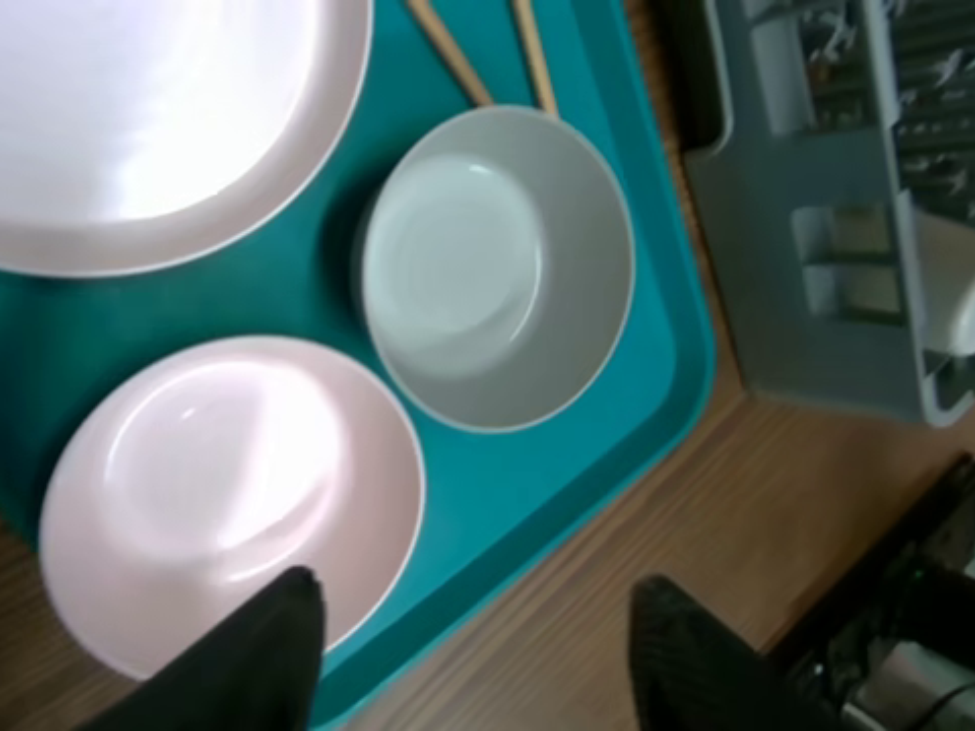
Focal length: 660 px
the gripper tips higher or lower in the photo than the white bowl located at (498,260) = lower
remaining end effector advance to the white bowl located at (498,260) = 8.3 inches
